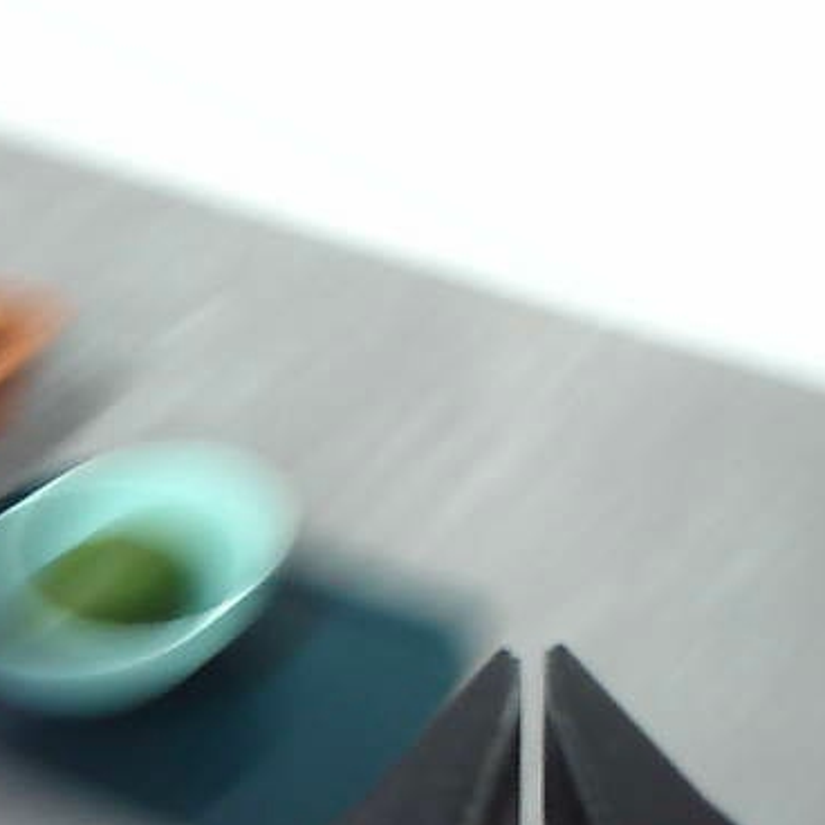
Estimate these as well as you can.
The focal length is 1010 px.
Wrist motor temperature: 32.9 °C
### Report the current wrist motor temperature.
The wrist motor temperature is 32.9 °C.

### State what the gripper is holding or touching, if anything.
The gripper isn't holding or touching anything.

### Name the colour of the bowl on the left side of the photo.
The bowl is a light turquoise colour.

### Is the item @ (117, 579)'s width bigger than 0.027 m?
Yep.

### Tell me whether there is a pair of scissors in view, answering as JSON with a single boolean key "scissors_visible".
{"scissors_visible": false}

